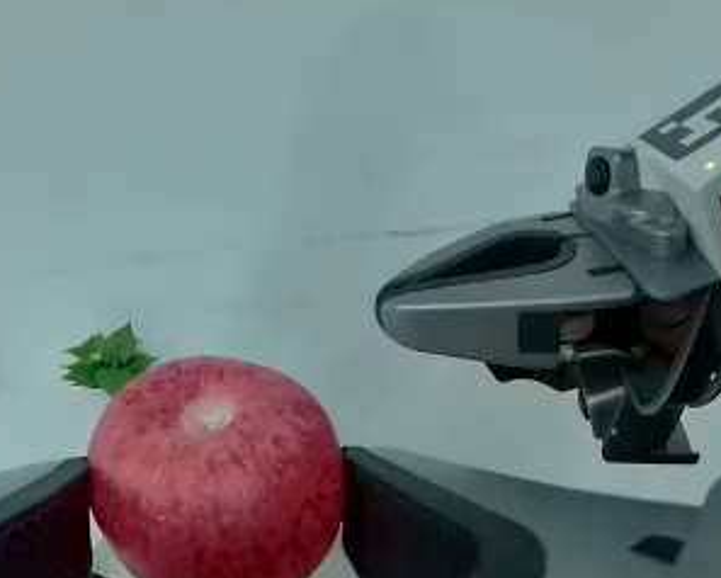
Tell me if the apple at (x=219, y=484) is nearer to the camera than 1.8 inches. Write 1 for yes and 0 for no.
0
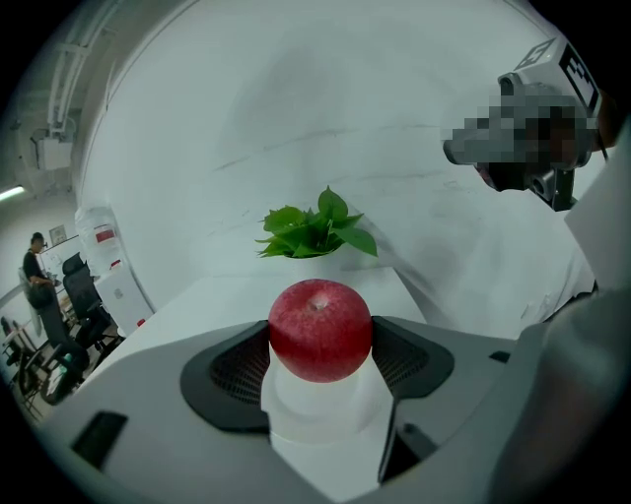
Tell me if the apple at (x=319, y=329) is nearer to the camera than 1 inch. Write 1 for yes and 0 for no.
0
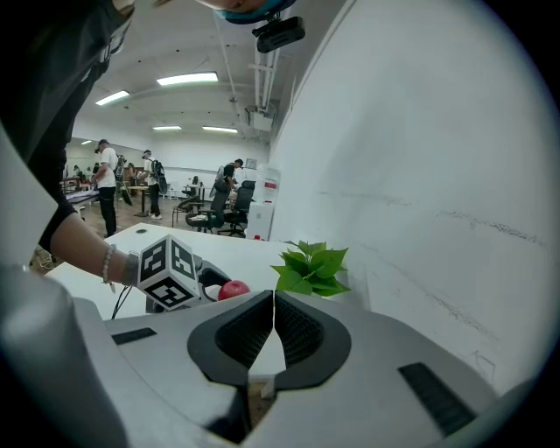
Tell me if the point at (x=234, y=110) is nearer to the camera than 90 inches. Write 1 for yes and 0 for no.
0
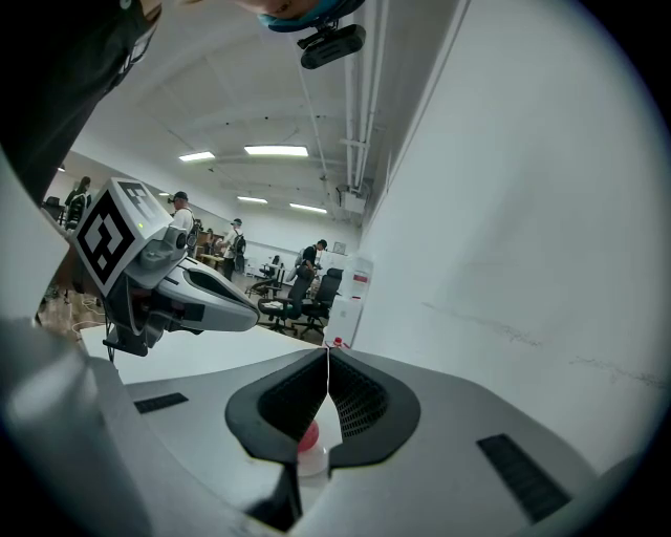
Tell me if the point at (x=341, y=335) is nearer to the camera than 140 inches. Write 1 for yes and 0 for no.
1
